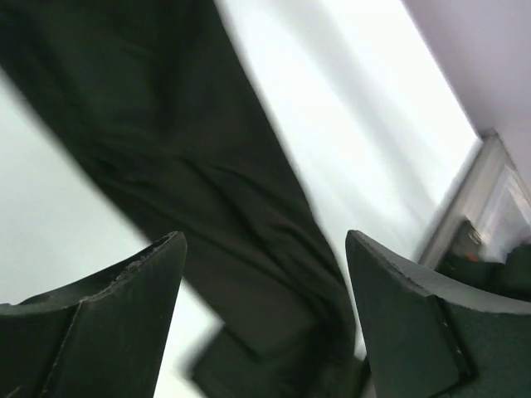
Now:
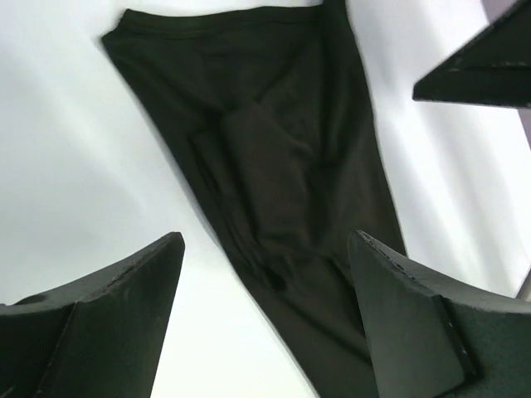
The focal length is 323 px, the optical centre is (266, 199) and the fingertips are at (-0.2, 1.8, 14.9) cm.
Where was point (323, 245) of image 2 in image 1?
[174, 144]
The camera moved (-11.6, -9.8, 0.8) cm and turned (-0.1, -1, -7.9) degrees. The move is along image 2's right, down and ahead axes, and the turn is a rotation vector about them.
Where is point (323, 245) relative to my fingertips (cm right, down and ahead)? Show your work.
Match in image 1: (174, 144)
Lens distortion: small
Without the rotation = (174, 144) rotated by (0.1, 1, 7.9) degrees = (188, 132)
Parallax in x = 188 - 323 = -135 px
Pixels from centre = 188 - 266 = -78 px
Depth = (focal length * move right - pixels from centre * move ahead) / parallax = (323 * (-11.6) - (-78) * 0.8) / (-135) = (-3746.8 - (-62.4)) / (-135) = -3684.4 / (-135) = 27.3 cm
Right of the camera = (x - centre x) * depth / focal length = (323 - 266) * 27.3 / 323 = 4.8 cm
Down from the camera = (y - centre y) * depth / focal length = (245 - 199) * 27.3 / 323 = 3.9 cm
Offset = (right, down, depth) - fingertips = (4.8, 3.9, 27.3) - (-0.2, 1.8, 14.9) = (5.0, 2.1, 12.4) cm
Between the fingers? no
